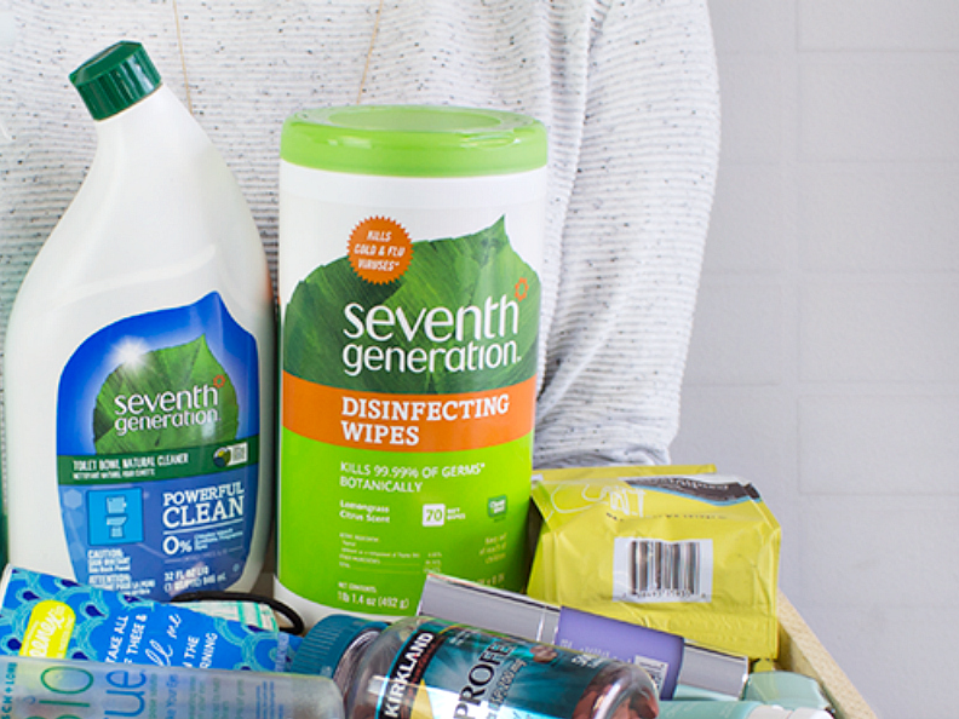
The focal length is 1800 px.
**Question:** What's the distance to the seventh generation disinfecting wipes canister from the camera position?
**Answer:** I'd say 77.6 centimetres.

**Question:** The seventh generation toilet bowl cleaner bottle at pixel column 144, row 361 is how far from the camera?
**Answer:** Its depth is about 82.2 centimetres.

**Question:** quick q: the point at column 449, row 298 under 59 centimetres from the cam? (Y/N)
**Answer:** N

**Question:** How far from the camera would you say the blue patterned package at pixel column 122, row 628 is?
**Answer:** Estimated at 77.2 centimetres.

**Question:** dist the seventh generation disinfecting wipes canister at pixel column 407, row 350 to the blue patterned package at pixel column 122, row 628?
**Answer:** Looks like 17.1 centimetres.

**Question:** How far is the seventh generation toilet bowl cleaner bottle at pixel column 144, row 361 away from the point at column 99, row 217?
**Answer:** I'd say 6.8 centimetres.

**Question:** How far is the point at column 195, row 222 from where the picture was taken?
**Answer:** About 82.3 centimetres.

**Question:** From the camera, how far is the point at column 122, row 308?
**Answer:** It's 81.6 centimetres away.

